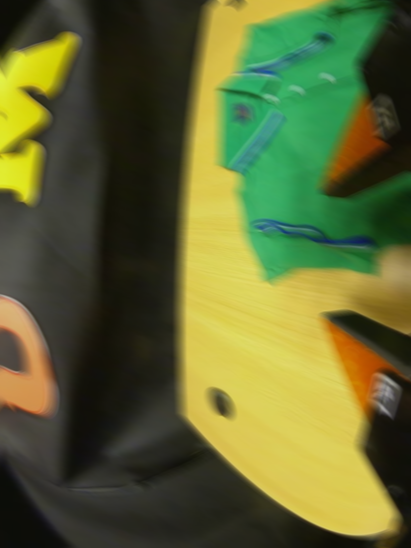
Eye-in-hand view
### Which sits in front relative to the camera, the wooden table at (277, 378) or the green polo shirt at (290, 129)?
green polo shirt

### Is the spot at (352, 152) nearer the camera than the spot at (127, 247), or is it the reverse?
spot at (352, 152)

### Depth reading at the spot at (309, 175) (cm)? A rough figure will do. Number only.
17

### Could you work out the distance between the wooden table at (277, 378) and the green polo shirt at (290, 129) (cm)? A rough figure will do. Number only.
28

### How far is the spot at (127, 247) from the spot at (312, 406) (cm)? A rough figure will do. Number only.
38

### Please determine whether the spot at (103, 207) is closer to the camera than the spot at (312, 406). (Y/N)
N

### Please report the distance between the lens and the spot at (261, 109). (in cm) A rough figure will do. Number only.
20

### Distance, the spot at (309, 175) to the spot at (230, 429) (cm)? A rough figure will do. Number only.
38

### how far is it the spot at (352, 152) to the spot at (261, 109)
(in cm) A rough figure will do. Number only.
19

